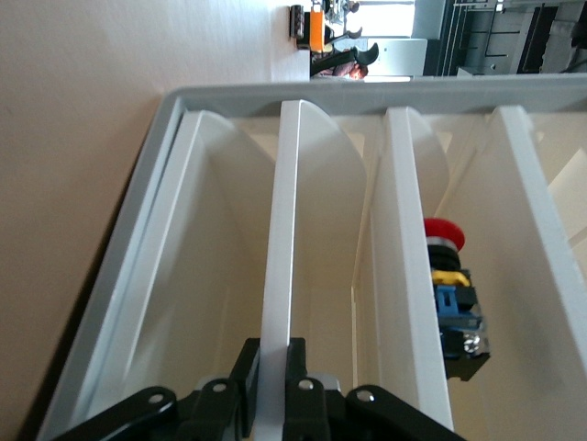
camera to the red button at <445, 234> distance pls 18.5cm
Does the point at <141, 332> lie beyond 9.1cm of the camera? yes
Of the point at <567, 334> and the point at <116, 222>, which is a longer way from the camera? the point at <116, 222>
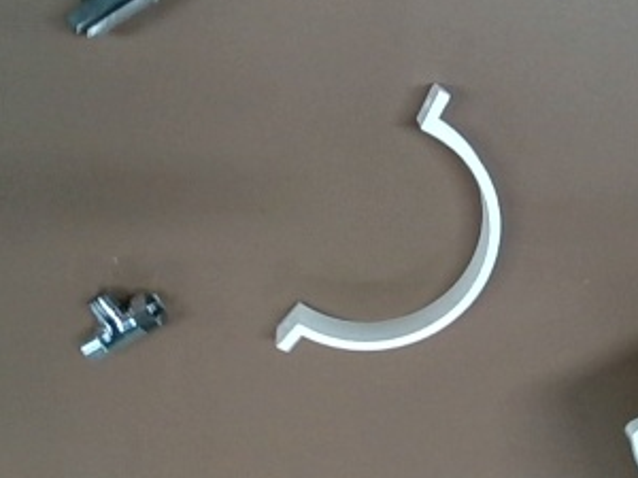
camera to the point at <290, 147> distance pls 50.4cm
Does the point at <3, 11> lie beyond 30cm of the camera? yes
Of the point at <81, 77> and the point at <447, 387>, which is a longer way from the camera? the point at <447, 387>
